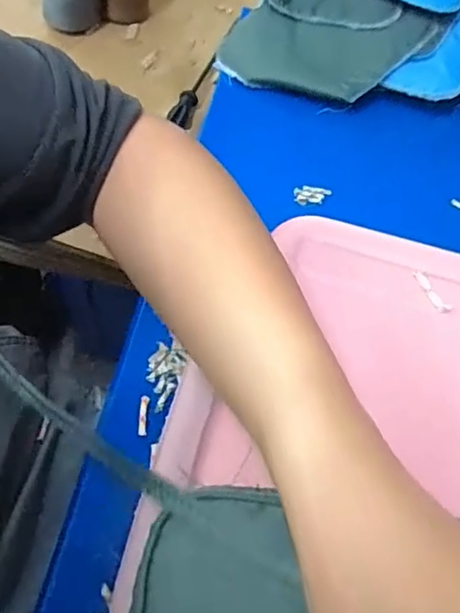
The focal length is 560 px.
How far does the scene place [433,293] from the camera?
0.35m

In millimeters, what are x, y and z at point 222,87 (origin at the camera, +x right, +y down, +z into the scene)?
(-8, -249, 615)

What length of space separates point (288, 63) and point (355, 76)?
0.07m

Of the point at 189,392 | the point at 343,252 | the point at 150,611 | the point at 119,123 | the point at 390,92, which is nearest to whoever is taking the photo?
the point at 150,611

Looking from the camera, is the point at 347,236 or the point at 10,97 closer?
the point at 10,97

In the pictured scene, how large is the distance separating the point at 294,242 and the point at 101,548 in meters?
0.23

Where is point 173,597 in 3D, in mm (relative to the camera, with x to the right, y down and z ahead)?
(-25, 122, 256)

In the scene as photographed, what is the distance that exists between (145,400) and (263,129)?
33.8cm

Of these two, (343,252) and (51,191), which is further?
(343,252)

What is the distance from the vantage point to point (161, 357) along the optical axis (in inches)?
17.43

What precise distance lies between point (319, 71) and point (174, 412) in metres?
0.42

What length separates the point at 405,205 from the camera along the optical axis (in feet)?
1.92

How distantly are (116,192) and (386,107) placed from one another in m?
0.42

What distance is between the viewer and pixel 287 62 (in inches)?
24.01

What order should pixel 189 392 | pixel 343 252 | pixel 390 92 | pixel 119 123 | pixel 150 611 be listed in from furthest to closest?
pixel 390 92
pixel 189 392
pixel 343 252
pixel 119 123
pixel 150 611

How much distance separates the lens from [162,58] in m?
0.65

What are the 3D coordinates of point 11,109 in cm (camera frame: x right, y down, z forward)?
(-10.9, -9.8, 26.2)

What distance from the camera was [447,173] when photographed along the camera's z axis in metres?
0.59

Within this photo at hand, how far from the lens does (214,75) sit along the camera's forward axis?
625mm

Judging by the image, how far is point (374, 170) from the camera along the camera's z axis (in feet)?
1.96

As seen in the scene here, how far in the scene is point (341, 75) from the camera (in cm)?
59.9

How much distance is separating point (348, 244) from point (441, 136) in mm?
326

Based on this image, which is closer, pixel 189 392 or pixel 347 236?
pixel 347 236
